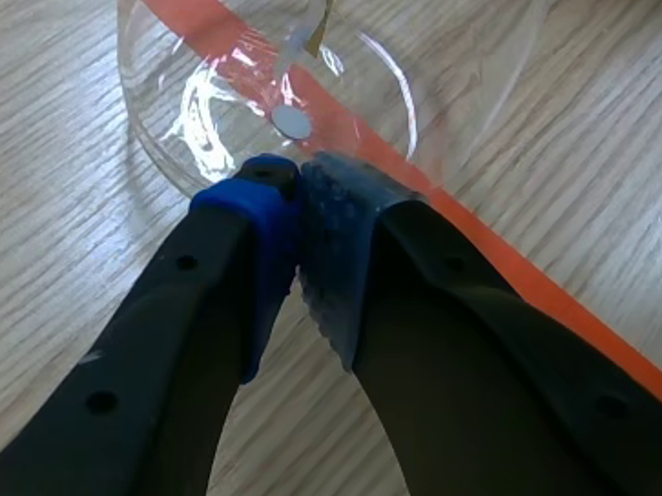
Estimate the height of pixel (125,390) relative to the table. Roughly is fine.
96 mm
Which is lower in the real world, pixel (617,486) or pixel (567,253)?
pixel (567,253)
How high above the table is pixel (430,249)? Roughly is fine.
83 mm
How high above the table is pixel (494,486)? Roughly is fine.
87 mm
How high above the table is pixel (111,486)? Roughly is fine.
104 mm
